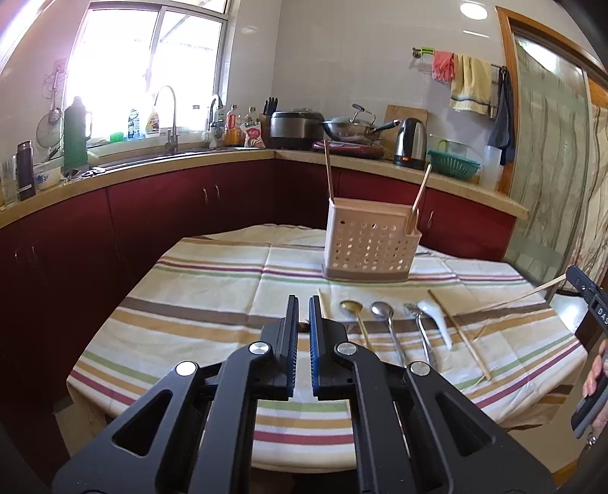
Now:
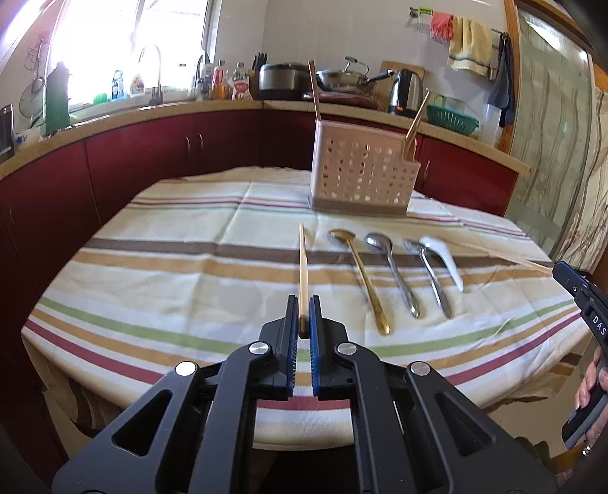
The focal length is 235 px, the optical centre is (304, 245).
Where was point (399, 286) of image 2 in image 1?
[396, 350]
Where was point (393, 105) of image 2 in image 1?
[399, 155]
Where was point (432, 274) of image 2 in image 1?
[425, 336]
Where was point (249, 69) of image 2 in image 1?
[261, 114]
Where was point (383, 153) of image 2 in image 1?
[388, 230]
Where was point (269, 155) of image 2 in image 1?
[281, 204]
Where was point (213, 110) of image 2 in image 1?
[228, 161]
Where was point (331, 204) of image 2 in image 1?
[342, 274]
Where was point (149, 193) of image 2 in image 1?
[176, 252]
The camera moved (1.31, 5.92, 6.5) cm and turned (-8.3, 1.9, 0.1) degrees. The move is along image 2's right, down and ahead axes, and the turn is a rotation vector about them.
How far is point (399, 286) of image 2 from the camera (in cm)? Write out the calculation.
In image 1: (396, 350)
Lens distortion: too large to triangulate
Estimated depth ≈ 25.3 cm
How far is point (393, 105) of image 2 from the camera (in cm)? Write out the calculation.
In image 1: (399, 155)
Lens distortion: too large to triangulate
Estimated depth ≈ 79.7 cm
